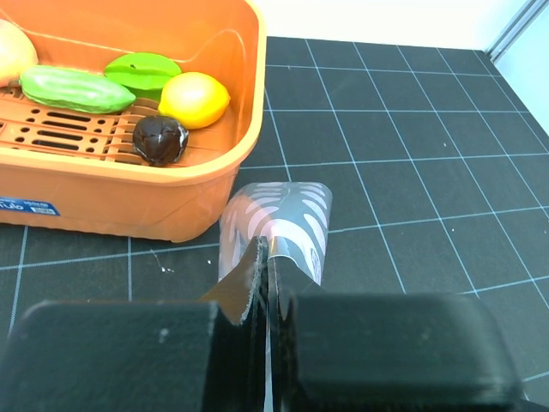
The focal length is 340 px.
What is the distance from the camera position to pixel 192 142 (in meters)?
0.432

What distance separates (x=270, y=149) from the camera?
0.488 metres

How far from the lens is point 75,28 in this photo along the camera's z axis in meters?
0.416

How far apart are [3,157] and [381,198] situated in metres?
0.426

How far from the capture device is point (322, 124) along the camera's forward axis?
0.538 meters

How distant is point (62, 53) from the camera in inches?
17.17

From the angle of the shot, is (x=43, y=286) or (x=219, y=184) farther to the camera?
(x=43, y=286)

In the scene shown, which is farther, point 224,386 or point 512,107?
point 512,107

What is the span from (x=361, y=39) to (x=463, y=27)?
0.801ft

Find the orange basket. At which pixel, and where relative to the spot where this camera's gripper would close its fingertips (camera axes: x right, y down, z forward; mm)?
(129, 202), offset (-118, -23, 130)

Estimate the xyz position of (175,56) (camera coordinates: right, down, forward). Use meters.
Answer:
(-0.133, -0.202, 0.445)

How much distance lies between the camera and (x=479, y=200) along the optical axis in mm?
527

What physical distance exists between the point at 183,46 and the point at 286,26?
27.4 cm

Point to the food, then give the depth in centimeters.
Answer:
(196, 99), 40.3 centimeters

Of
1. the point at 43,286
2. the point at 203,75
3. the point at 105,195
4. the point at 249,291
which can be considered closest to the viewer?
the point at 249,291

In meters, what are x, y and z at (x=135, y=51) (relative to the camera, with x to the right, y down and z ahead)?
(-0.186, -0.206, 0.441)

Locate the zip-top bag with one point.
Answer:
(288, 215)

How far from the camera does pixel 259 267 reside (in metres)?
0.109

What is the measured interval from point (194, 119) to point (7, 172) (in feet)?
0.697

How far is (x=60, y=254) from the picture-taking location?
35.3 centimetres
